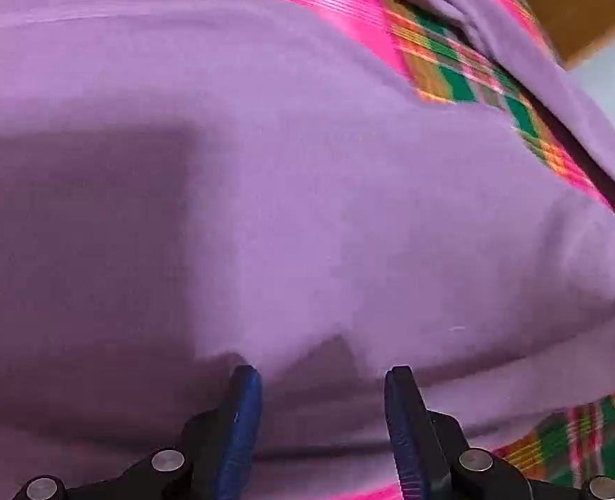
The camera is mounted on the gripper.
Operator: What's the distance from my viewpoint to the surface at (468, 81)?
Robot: ~28.6 centimetres
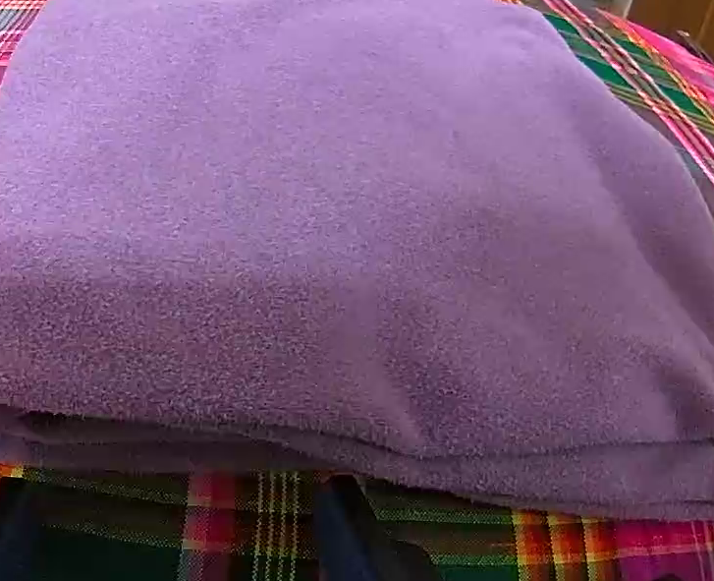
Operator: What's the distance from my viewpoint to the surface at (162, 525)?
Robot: ~11.5 centimetres
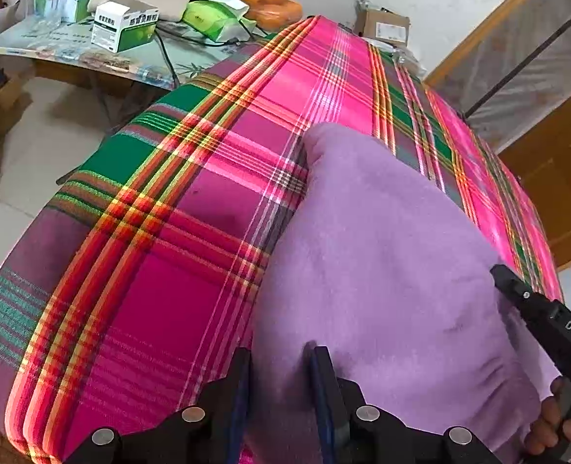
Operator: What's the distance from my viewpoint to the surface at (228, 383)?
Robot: ~8.6 centimetres
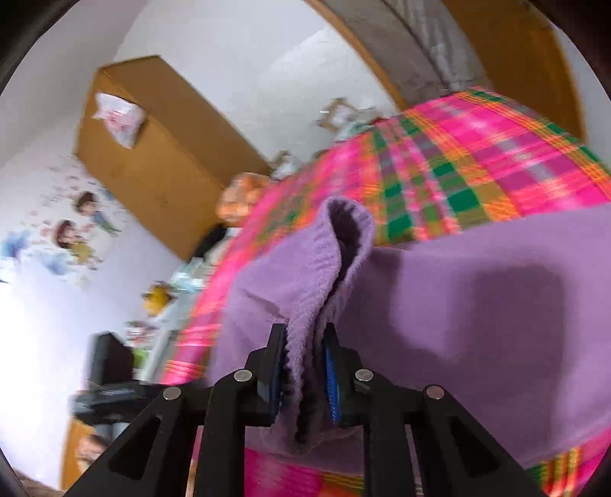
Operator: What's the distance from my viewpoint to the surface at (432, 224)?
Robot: ~19.3 centimetres
